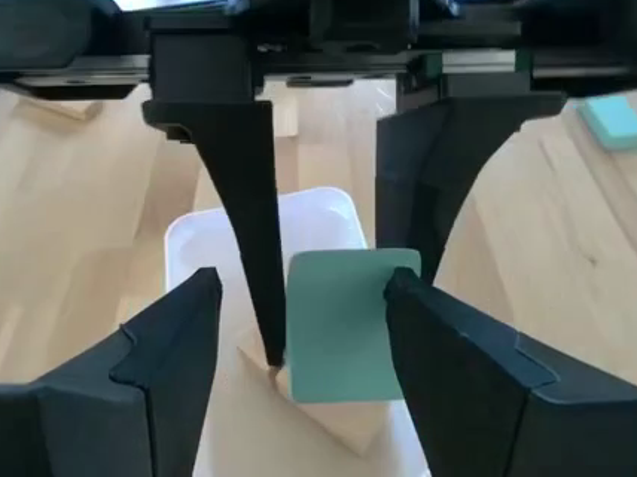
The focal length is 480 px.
Someone says the mint green block at pixel [338, 342] is nearer to the camera than the tan block at pixel [351, 422]. Are they right?
yes
To make 'the tan block at pixel [351, 422] is ___ the camera than the mint green block at pixel [338, 342]' true, which would you put in the blank, closer to or farther from?
farther from
Pulling a blind down over this picture from the top, which disappears first: the mint green block at pixel [338, 342] or the tan block at pixel [351, 422]?
the mint green block
